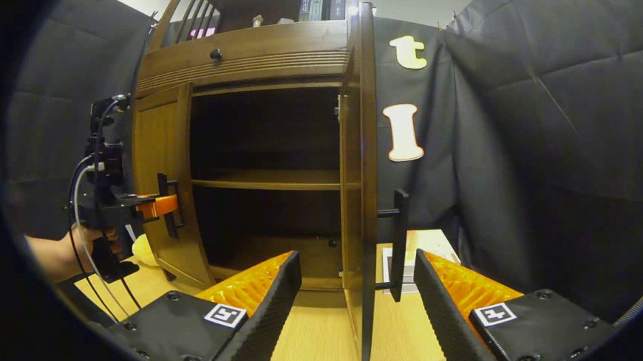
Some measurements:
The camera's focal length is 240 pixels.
more distant of the point at (471, 241) / the point at (392, 308) ... The point at (471, 241)
distance between the point at (220, 300) and the point at (161, 127) ... 39 centimetres
the point at (205, 10) camera range ... 62 centimetres
lens-to-point at (161, 127) distance ... 35 centimetres
the point at (471, 241) ↔ the point at (269, 15) distance ... 138 centimetres
nearer item, the point at (269, 15) vs the point at (220, 300) ... The point at (220, 300)
the point at (344, 21) z distance from camera ... 39 centimetres
Distance (the point at (205, 10), the point at (344, 21)) ... 68 centimetres
